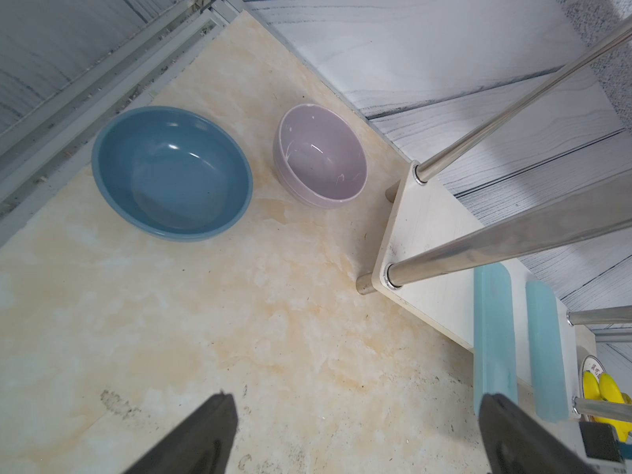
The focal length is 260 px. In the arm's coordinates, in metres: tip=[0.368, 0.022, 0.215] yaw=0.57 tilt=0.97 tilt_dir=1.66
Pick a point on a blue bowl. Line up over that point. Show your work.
Blue bowl: at (171, 171)
Going straight down, the gripper lands at: (232, 372)
Gap right in the image ≈ -0.082 m
Gap up in the image ≈ 0.170 m
Image right, in the arm's axes = (cos(yaw), sin(yaw)) = (cos(0.57), sin(0.57)) = (0.842, 0.540)
Image up, in the arm's axes = (-sin(yaw), cos(yaw)) = (-0.540, 0.842)
Move = gap right * image right + gap up * image up = -0.082 * (0.842, 0.540) + 0.170 * (-0.540, 0.842) = (-0.161, 0.099) m
Goal = tip + move = (0.368, 0.022) + (-0.161, 0.099) = (0.207, 0.121) m
Length of the move = sqrt((-0.161)^2 + 0.099^2) = 0.189 m
Already lined up (within 0.02 m)? 0.189 >= 0.02, so no
